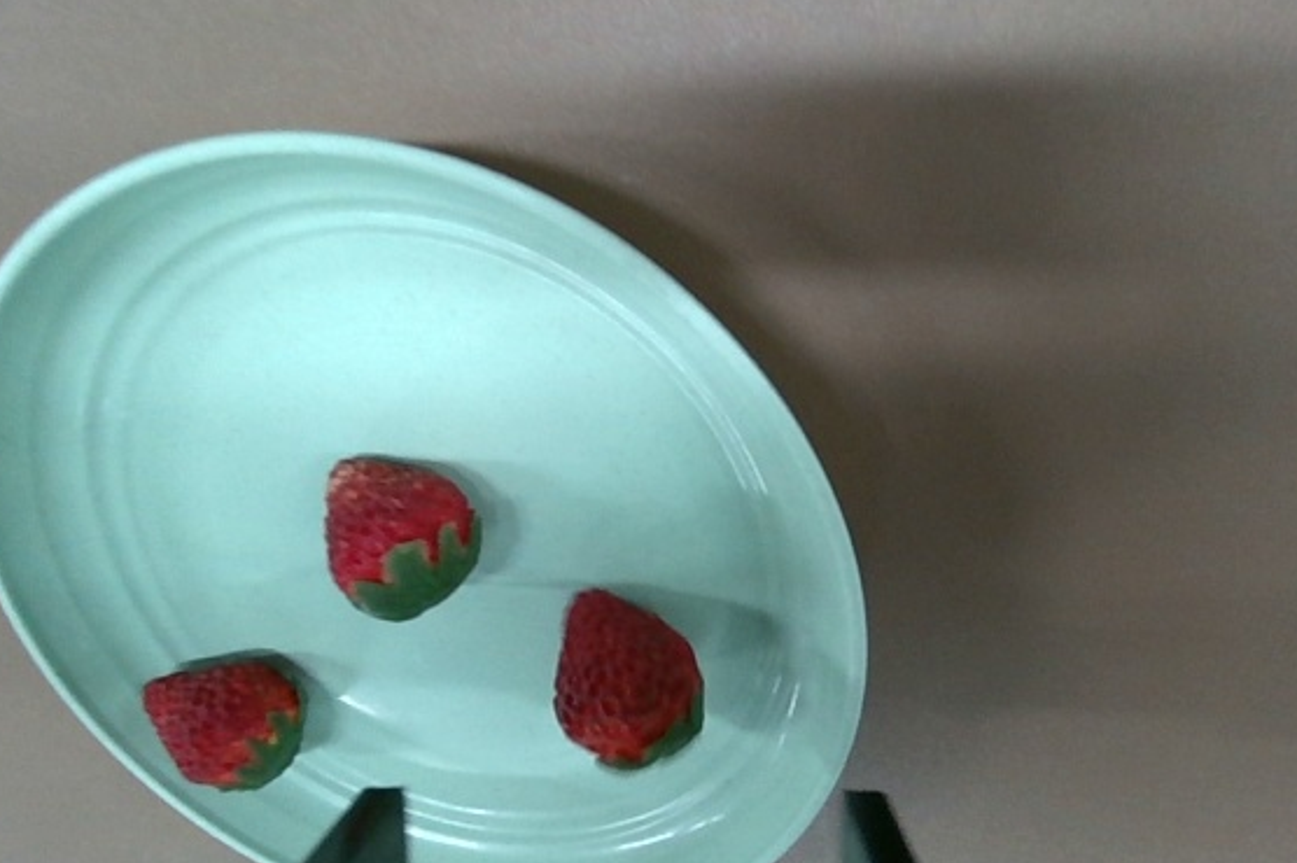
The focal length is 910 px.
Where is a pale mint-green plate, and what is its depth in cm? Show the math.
Location: (278, 288)
Opposite edges: (15, 247), (811, 822)
Apparent size = √((811 − 15)² + (822 − 247)²) = 982 px
Physical size ≈ 18.8 cm
Distance = focal length × physical size / apparent size = 910 × 18.8 / 982 = 17.4 cm
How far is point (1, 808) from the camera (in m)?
0.295
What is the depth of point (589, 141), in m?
0.162
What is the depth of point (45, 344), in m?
0.182
